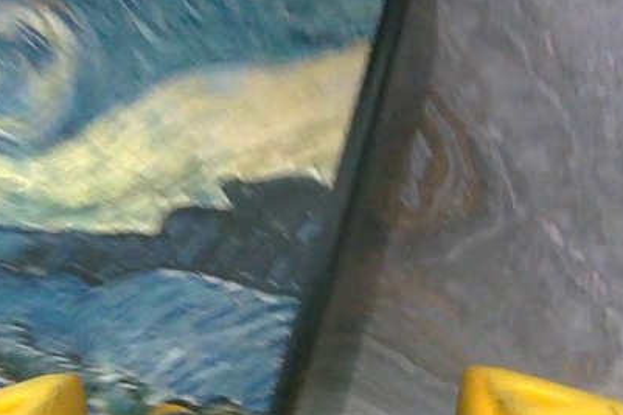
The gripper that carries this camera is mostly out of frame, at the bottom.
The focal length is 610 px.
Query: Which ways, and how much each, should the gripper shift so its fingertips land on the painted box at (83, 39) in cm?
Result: Left by 4 cm, up by 4 cm, forward by 6 cm.
